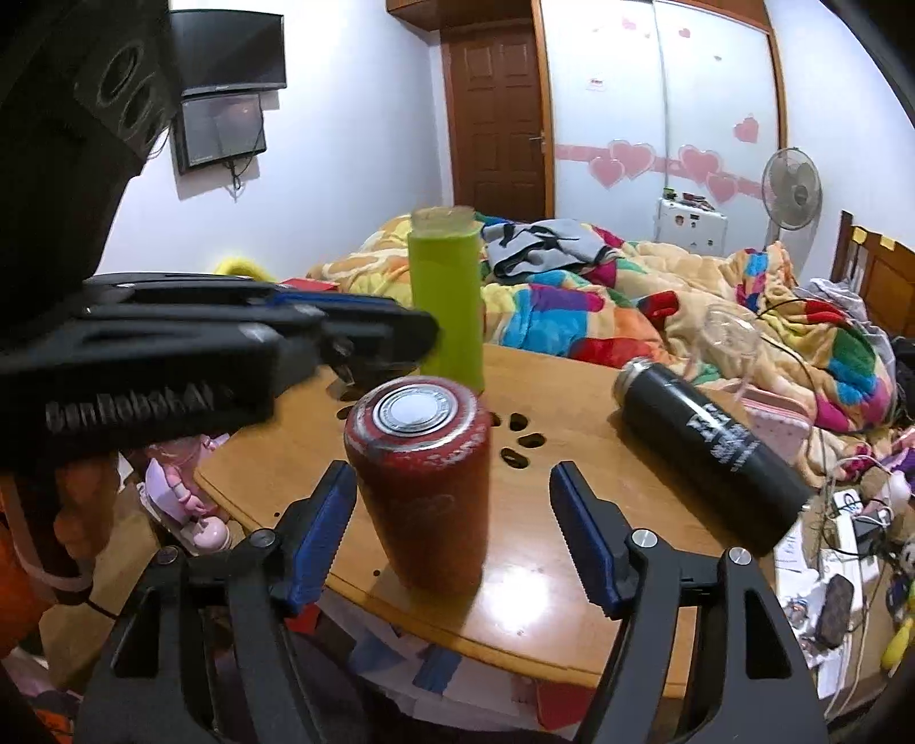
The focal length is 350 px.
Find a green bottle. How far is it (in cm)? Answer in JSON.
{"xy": [443, 241], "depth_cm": 26.2}
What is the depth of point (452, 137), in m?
2.441
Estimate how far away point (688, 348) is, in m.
0.549
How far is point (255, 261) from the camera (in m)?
1.318
